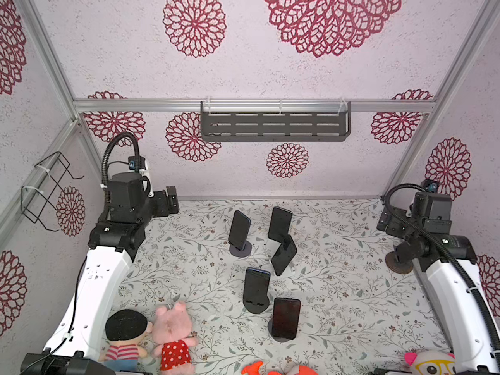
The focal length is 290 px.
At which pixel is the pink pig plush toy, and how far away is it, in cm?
(172, 323), 81.7 cm
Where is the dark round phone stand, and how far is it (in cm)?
(282, 339), 84.6 cm
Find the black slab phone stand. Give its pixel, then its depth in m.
(254, 300), 0.889 m
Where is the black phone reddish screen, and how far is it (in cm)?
(285, 319), 79.5 cm
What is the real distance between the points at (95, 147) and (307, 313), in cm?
95.4
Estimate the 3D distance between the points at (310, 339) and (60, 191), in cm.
85.9
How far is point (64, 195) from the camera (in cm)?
93.8
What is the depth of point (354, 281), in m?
0.994
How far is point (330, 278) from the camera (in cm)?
99.8
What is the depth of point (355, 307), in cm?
93.0
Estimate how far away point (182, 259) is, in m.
1.046
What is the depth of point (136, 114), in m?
0.986
